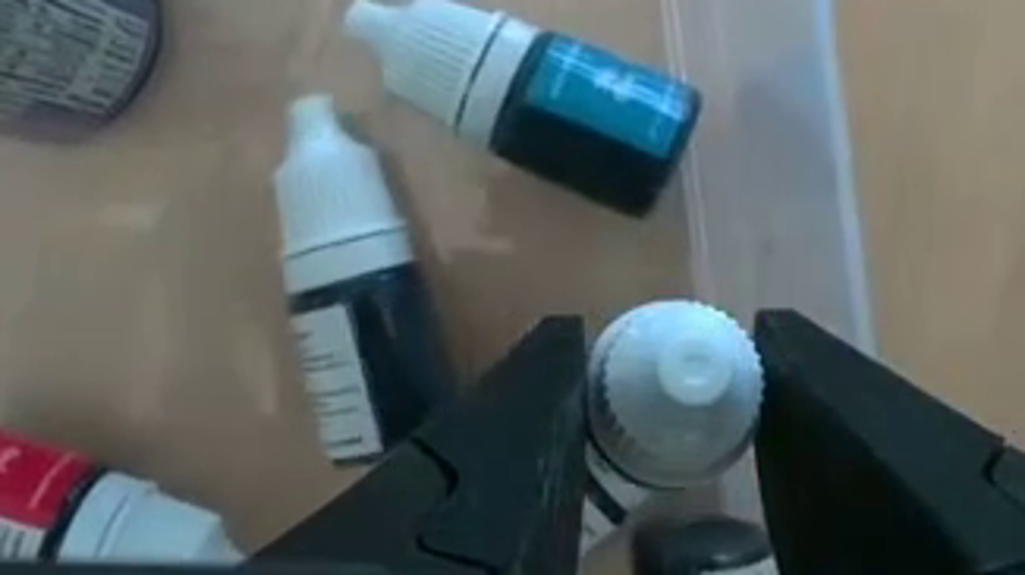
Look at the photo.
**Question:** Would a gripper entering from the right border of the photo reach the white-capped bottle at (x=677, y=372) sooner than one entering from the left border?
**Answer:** yes

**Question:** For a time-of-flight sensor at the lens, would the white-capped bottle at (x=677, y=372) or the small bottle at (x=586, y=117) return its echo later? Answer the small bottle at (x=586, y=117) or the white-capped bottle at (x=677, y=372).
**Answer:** the small bottle

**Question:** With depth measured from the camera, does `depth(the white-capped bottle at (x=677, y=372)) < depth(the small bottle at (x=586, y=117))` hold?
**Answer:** yes

